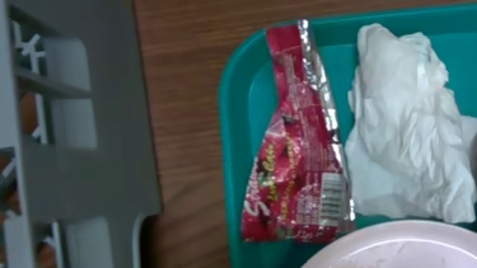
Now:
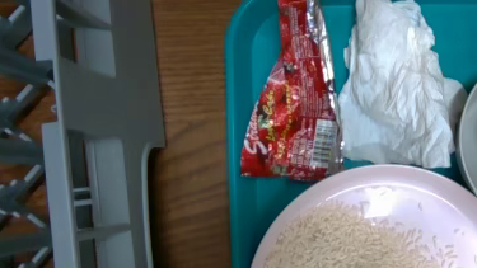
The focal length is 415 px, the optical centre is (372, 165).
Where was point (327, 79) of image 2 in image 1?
[331, 128]
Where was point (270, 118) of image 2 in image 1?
[271, 175]
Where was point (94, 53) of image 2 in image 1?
[72, 126]
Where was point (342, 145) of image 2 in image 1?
[352, 199]
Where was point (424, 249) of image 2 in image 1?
out of view
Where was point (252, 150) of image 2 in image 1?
[253, 211]
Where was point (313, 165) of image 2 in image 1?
[321, 224]
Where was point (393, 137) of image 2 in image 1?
[409, 187]
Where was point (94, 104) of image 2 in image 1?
[70, 185]
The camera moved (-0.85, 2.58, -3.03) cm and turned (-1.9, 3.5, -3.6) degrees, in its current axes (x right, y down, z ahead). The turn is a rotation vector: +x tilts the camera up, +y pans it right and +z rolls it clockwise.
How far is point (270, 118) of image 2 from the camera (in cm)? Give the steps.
In image 1: (271, 175)
Lens distortion: small
Corrected for the turn = (271, 175) rotated by (1.9, -3.5, 3.6) degrees = (244, 154)
Parallax in y = 154 - 118 = 36 px
Pixels from centre = 154 - 165 = -11 px
Depth = (focal length * move down - pixels from centre * move ahead) / parallax = (415 * 2.58 - (-11) * (-3.03)) / 36 = (1070.7 - 33.33) / 36 = 1037.37 / 36 = 28.8 cm
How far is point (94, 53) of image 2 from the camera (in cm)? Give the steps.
In image 1: (72, 126)
Lens distortion: small
Corrected for the turn = (72, 126) rotated by (1.9, -3.5, 3.6) degrees = (34, 89)
Parallax in x = 34 - 94 = -60 px
Pixels from centre = 34 - 372 = -338 px
Depth = (focal length * move right - pixels from centre * move ahead) / parallax = (415 * (-0.85) - (-338) * (-3.03)) / (-60) = (-352.75 - 1024.14) / (-60) = -1376.89 / (-60) = 22.9 cm
